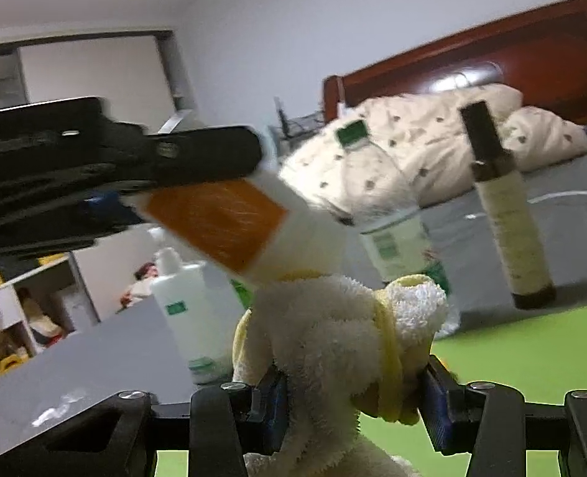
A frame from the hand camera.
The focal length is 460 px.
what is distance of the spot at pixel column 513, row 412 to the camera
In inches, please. 3.0 inches
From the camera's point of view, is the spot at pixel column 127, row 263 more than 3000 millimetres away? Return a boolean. False
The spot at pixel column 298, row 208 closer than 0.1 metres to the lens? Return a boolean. False
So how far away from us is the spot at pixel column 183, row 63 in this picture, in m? 2.994 metres
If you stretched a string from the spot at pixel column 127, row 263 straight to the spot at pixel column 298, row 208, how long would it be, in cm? 249.1 centimetres
